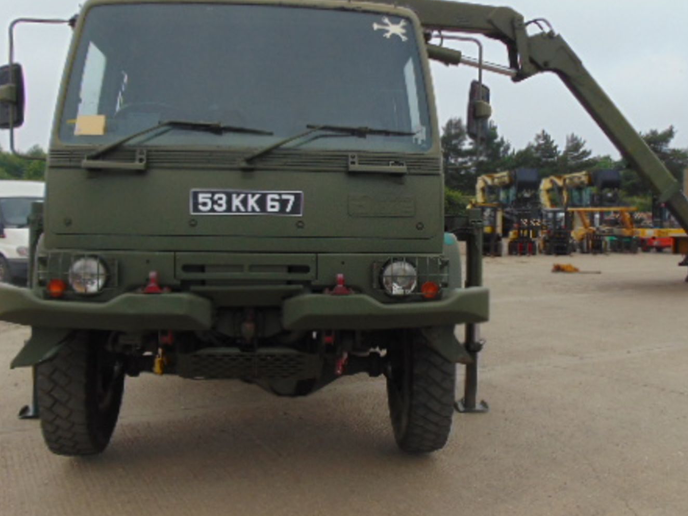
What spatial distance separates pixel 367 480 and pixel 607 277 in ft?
48.9

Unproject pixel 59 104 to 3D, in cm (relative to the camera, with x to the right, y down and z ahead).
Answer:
(-146, -79, 406)

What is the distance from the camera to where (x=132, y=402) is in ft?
20.0

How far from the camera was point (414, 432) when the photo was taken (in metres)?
4.42

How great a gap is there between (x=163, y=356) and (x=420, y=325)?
4.44 feet

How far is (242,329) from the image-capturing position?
12.9 ft

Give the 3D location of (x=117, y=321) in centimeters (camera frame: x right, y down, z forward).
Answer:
(-103, 29, 361)

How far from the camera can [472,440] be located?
511 centimetres

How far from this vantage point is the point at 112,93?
411cm

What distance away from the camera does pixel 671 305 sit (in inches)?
499

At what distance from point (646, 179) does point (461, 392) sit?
9.74 feet

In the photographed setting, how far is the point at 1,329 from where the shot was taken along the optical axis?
9770 millimetres

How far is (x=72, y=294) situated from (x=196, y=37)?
1.51 meters

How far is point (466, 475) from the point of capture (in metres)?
4.44

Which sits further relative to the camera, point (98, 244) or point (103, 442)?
point (103, 442)

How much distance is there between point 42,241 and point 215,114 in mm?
1071

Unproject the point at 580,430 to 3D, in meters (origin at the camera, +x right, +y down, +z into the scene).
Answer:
(1.63, 1.18, 5.39)

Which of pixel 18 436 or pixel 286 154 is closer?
pixel 286 154

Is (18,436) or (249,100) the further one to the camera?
(18,436)

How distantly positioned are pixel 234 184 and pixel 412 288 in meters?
1.02

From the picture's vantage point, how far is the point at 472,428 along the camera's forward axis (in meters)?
5.39
